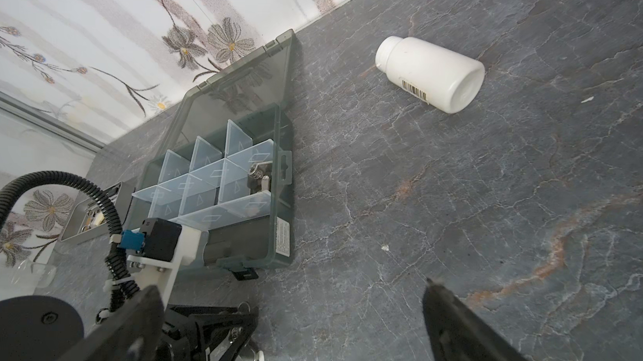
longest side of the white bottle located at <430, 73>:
0.110m.
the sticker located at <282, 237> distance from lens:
0.285m.
